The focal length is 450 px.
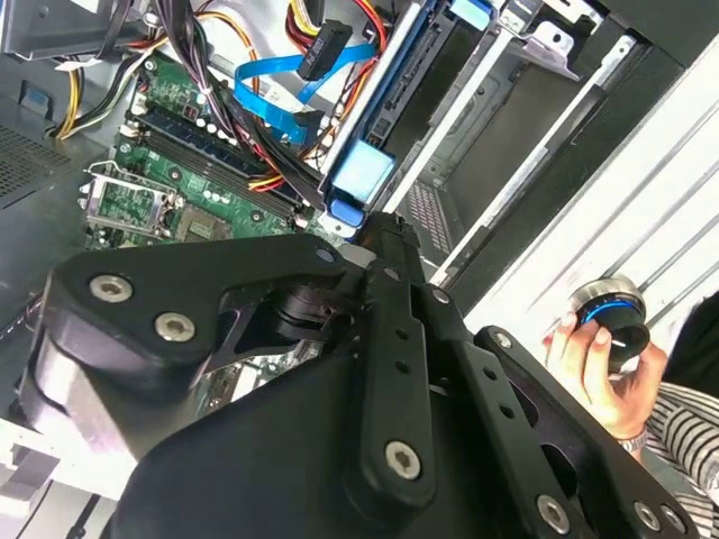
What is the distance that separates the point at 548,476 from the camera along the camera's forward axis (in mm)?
73

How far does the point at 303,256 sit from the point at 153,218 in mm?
326

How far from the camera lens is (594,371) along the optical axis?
1.285 feet

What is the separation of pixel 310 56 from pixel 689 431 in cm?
75.8

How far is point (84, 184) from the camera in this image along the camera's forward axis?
0.357m

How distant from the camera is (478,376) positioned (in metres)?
0.091

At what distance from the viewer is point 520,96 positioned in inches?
11.97

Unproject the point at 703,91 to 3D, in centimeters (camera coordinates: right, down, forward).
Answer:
(26.6, -13.5, 33.8)

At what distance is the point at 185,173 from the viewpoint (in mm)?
370

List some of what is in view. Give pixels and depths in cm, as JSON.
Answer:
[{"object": "round knob", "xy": [613, 316], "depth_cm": 40.0}]

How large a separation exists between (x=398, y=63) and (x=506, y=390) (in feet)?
0.533

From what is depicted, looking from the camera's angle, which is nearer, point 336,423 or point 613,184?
point 336,423

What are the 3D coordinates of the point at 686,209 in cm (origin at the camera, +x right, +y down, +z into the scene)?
(28.9, -5.1, 38.6)

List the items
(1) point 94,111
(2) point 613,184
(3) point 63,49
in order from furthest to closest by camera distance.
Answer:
(2) point 613,184, (1) point 94,111, (3) point 63,49

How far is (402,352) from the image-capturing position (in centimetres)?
8.6

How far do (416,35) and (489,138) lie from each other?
0.487ft

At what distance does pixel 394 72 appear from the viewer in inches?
8.01

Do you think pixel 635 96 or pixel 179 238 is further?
pixel 179 238
